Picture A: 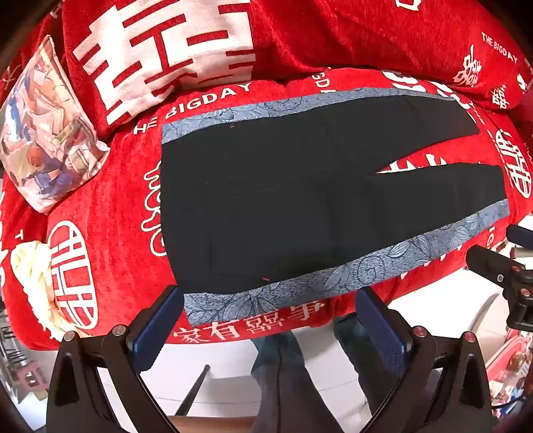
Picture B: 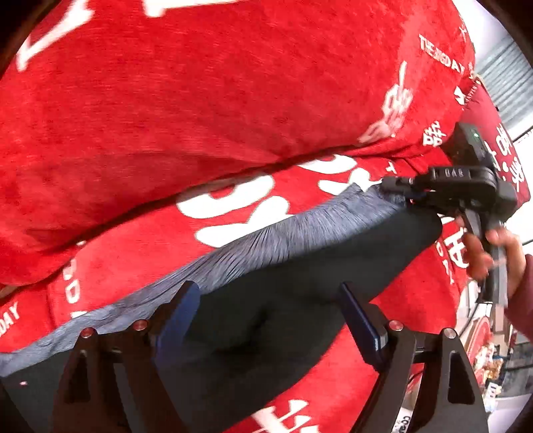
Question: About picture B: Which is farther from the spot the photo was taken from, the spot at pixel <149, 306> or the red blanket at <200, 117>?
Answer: spot at pixel <149, 306>

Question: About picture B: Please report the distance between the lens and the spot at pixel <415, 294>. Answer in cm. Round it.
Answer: 27

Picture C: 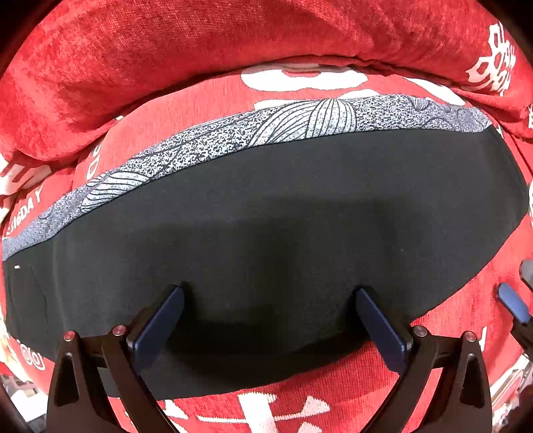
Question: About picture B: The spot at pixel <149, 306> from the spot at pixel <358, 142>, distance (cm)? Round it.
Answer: 38

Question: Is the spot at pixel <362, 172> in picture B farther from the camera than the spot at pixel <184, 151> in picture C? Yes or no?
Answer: Yes.

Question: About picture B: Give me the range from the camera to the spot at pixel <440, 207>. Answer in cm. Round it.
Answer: 20

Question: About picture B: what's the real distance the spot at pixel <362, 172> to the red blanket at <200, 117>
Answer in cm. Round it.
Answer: 31

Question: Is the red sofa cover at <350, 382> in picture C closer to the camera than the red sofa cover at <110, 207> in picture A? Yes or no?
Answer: Yes.

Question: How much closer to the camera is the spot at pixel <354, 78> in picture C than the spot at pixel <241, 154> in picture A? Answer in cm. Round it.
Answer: 15

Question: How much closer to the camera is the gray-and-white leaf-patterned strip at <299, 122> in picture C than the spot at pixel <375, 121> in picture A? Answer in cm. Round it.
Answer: 20

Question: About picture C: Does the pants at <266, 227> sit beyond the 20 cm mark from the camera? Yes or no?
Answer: No.

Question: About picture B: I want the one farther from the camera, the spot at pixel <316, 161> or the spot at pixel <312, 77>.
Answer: spot at pixel <316, 161>

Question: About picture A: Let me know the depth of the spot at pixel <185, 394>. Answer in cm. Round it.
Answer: 68

